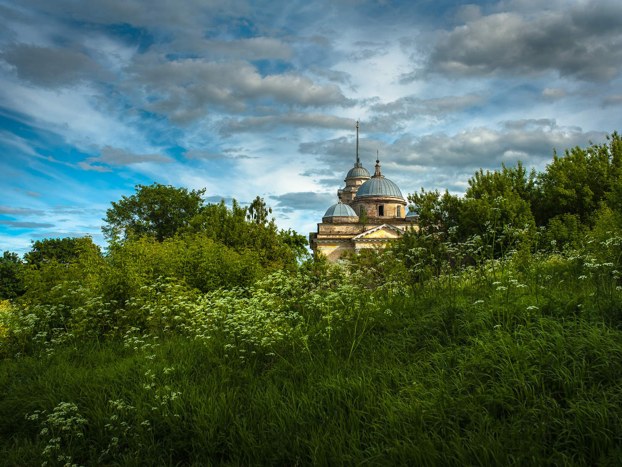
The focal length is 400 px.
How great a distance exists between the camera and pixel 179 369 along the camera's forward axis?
4926 mm

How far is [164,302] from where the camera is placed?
7739 mm

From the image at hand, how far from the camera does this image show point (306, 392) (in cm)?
422

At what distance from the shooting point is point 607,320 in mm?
4626

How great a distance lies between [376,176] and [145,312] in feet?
145

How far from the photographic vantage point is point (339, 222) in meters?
42.2

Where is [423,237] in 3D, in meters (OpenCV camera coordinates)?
(5.18, 0.20, 18.53)

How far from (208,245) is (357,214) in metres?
34.1

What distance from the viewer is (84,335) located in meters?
6.97

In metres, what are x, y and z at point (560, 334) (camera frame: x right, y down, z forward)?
(2.61, 1.06, 4.23)

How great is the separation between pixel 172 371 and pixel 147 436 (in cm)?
98

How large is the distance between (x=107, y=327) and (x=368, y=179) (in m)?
48.3

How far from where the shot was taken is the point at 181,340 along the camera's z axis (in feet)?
19.7

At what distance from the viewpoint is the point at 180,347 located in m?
5.64

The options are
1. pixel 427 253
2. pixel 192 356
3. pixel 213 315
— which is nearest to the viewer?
pixel 192 356

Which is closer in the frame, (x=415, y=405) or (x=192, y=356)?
(x=415, y=405)

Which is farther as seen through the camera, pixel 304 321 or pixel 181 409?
pixel 304 321

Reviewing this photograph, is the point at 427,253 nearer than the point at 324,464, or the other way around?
the point at 324,464

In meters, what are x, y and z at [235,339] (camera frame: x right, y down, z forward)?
(-1.09, 1.54, 5.75)

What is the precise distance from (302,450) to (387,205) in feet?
142

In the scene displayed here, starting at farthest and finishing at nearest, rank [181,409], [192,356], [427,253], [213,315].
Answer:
[427,253] > [213,315] > [192,356] > [181,409]

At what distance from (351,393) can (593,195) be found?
2270 cm

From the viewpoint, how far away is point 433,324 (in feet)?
16.7
